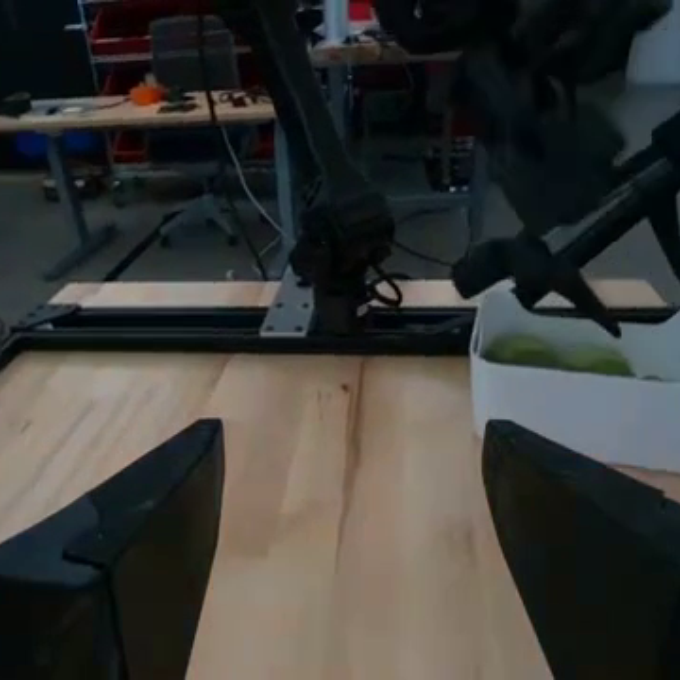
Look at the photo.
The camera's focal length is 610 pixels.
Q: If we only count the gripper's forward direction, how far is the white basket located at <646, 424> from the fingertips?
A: The white basket located at <646, 424> lies ahead of the gripper tips, along the gripper axis, by 12 in.
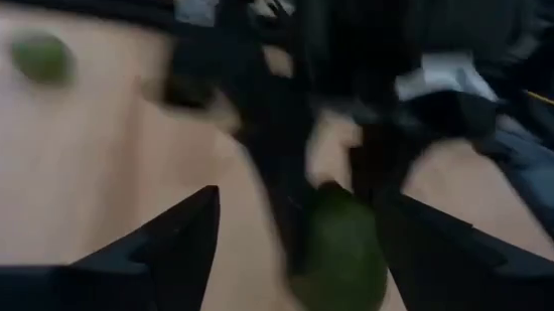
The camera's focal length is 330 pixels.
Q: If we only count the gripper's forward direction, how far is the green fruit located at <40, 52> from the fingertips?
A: The green fruit located at <40, 52> lies ahead of the gripper tips, along the gripper axis, by 9 in.
